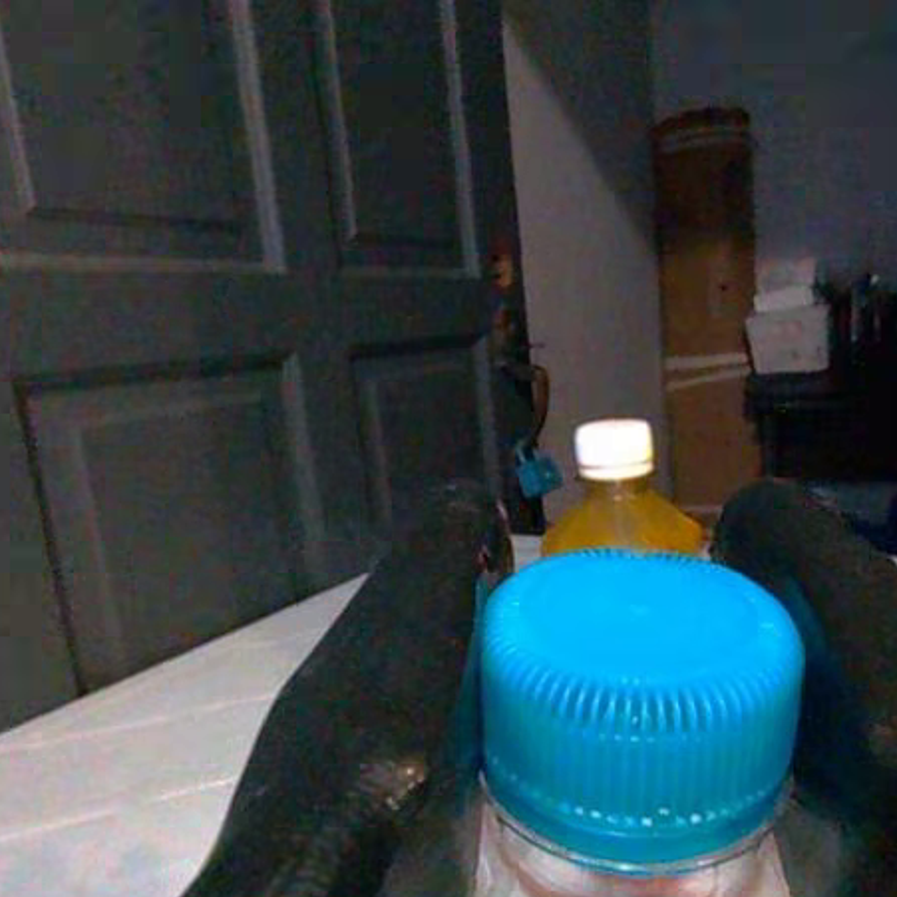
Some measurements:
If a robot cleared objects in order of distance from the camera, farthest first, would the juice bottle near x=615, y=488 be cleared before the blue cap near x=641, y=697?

Yes.

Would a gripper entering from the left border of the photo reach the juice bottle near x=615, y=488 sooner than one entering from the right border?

No.

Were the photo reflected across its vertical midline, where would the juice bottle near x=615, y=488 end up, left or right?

Left.

